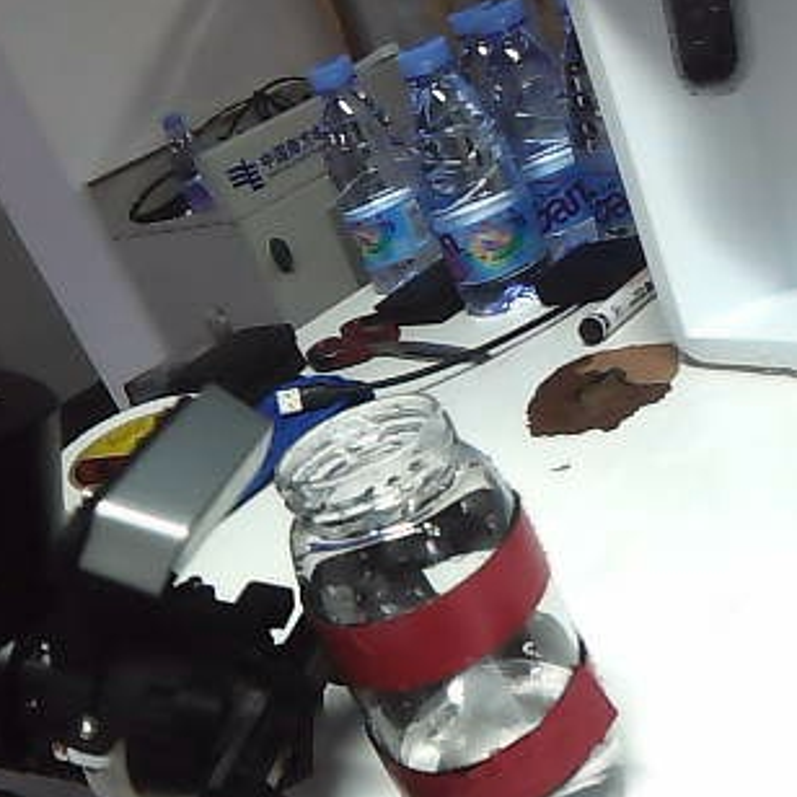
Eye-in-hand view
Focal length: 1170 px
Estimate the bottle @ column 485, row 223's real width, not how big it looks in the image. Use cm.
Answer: roughly 5.9 centimetres
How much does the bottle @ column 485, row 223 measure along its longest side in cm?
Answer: That's around 16.1 centimetres.
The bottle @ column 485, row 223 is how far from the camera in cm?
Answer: Roughly 74.4 centimetres.
